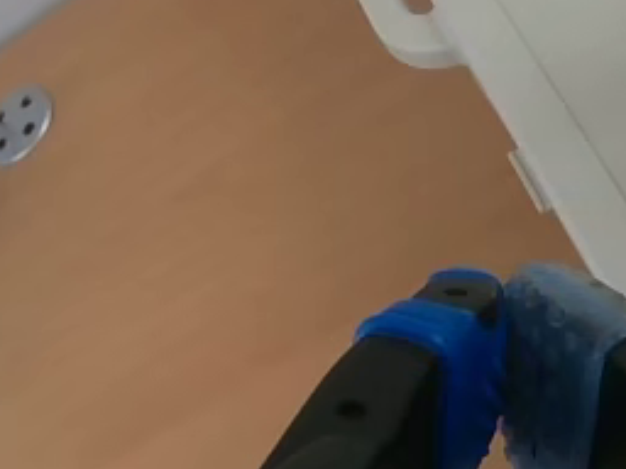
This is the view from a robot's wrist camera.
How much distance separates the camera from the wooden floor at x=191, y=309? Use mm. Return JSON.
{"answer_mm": 669}
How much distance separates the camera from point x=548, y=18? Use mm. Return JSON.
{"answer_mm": 361}
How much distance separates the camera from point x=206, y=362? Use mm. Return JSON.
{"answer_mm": 646}
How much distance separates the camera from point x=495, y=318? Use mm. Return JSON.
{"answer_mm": 114}
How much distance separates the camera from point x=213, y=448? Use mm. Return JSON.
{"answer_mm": 616}
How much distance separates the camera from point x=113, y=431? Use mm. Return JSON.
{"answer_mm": 659}
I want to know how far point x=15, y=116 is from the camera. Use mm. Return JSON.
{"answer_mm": 844}
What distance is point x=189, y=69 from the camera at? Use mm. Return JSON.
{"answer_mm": 767}
